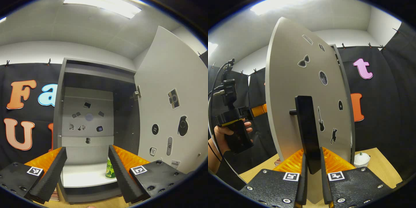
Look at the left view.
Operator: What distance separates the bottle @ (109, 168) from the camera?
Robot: Around 351 millimetres.
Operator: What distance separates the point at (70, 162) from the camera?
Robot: Around 428 millimetres.
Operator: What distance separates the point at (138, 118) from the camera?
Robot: Around 439 millimetres.
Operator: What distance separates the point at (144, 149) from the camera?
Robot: Around 334 millimetres.
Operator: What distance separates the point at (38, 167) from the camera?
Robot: Around 56 millimetres.
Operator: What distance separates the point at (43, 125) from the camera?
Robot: Around 555 millimetres.
